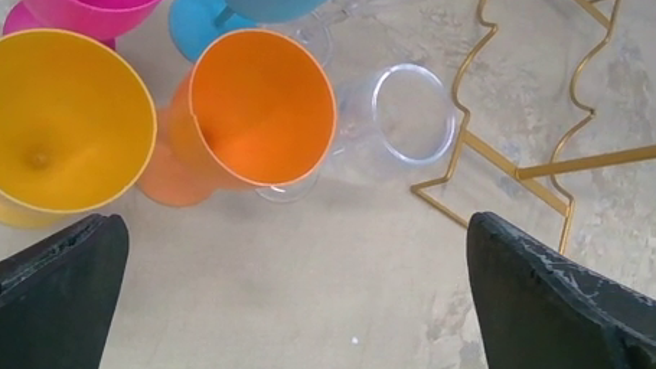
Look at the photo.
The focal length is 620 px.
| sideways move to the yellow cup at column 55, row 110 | left by 14 centimeters |
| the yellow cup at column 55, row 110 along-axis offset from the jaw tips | 15 centimeters |
